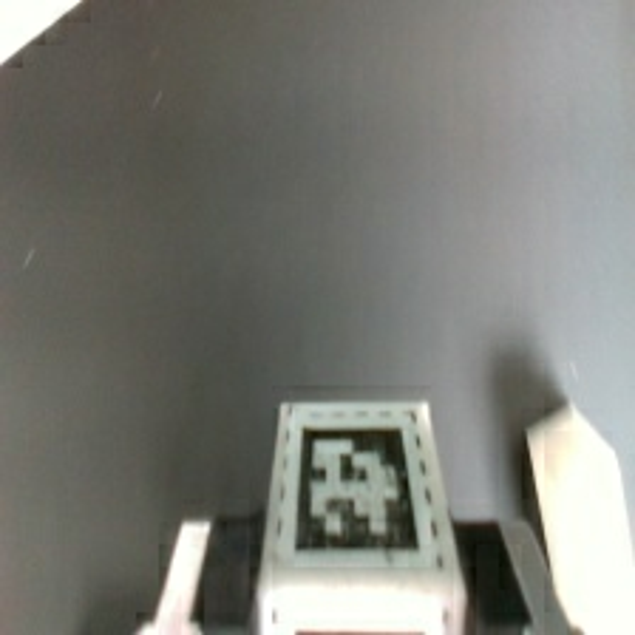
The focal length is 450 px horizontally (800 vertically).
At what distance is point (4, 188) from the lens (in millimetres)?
187

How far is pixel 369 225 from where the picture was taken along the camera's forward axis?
19.0 centimetres

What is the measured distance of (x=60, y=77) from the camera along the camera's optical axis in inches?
7.12

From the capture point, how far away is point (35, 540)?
0.692ft

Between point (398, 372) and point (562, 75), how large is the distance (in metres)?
0.096

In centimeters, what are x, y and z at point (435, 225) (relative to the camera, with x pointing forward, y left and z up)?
(19.1, -4.8, 2.1)

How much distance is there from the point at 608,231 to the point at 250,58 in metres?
0.156

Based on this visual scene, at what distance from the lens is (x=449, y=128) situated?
184 mm

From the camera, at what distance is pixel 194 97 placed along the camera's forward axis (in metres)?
0.182

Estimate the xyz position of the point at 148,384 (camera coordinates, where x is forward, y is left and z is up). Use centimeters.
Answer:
(20.0, 7.7, -1.8)

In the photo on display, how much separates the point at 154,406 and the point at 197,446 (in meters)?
0.021

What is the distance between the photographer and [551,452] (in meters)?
0.196

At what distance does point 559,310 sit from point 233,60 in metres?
0.151

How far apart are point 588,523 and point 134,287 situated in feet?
0.658

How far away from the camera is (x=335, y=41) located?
0.584 ft

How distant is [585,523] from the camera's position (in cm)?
18.9

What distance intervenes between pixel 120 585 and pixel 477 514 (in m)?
0.171

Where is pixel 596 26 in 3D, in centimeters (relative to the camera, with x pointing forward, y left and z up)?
(17.9, -11.0, 6.4)
